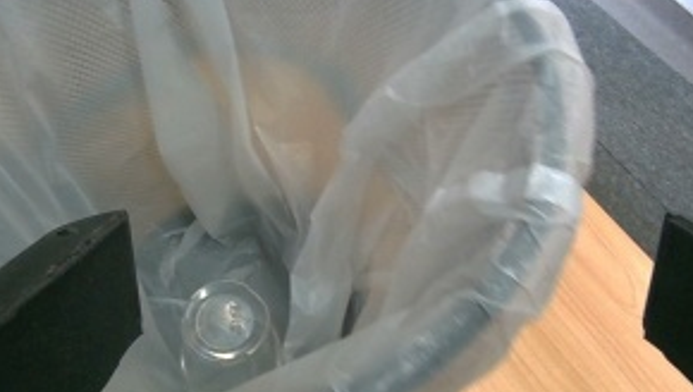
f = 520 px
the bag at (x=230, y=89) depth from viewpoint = 29.0 centimeters
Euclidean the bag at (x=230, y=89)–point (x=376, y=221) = 11.6 centimeters
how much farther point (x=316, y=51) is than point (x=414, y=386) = 15.9 centimeters
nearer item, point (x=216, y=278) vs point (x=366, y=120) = Point (x=366, y=120)
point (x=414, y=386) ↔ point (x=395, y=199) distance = 18.2 centimeters
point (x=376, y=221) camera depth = 32.0 centimeters
